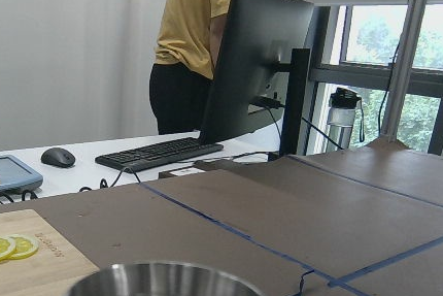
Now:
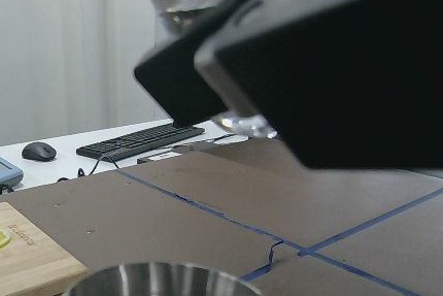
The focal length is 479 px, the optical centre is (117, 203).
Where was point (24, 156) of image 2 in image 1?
[43, 161]
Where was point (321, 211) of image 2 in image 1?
[349, 241]
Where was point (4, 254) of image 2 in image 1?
[32, 263]
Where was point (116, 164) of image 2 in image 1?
[137, 176]
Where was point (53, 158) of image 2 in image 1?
[71, 165]
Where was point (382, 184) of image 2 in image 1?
[409, 217]
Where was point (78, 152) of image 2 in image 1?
[97, 160]
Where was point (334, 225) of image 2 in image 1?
[363, 256]
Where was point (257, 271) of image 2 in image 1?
out of view
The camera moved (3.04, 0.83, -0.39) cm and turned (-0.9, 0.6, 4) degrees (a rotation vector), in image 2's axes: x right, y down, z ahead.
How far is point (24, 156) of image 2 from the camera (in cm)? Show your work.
Match in image 1: (43, 161)
Lens distortion: small
Corrected for the turn = (43, 161) rotated by (0.9, -0.6, -4) degrees = (35, 159)
Shift in x = 35 − 24 = 11 px
Pixels from centre = 35 − 117 = -82 px
Depth = (focal length × move right − pixels from centre × move ahead) ÷ shift = (479 × 3.04 − (-82) × (-0.39)) ÷ 11 = (1456.16 − 31.98) ÷ 11 = 1424.18 ÷ 11 = 129.5 cm
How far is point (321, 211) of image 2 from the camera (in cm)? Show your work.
Match in image 1: (349, 241)
Lens distortion: small
Corrected for the turn = (349, 241) rotated by (0.9, -0.6, -4) degrees = (344, 217)
Shift in x = 344 − 321 = 23 px
Pixels from centre = 344 − 117 = 227 px
Depth = (focal length × move right − pixels from centre × move ahead) ÷ shift = (479 × 3.04 − 227 × (-0.39)) ÷ 23 = (1456.16 − (-88.53)) ÷ 23 = 1544.69 ÷ 23 = 67.2 cm
